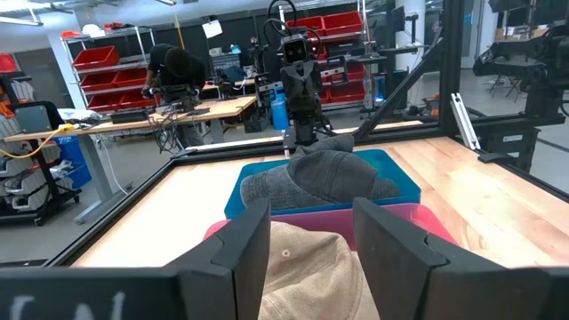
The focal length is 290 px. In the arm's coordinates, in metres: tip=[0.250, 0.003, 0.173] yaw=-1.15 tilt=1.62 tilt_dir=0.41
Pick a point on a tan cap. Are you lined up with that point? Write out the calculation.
Tan cap: pixel (302, 266)
Where the gripper would land if lowered vertically: below the picture
Error right in the picture ≈ -0.009 m
Error up in the picture ≈ 0.149 m
Picture right, in the arm's axes = (cos(yaw), sin(yaw)) = (cos(-1.15), sin(-1.15)) = (0.408, -0.913)
Picture up, in the arm's axes = (-sin(yaw), cos(yaw)) = (0.913, 0.408)
Move = error right * picture right + error up * picture up = -0.009 * (0.408, -0.913) + 0.149 * (0.913, 0.408) = (0.132, 0.069) m
Target = tip + move = (0.250, 0.003) + (0.132, 0.069) = (0.382, 0.072) m
Distance to move = sqrt(0.132^2 + 0.069^2) = 0.149 m
Lined up (within 0.02 m)? 0.149 >= 0.02, so no
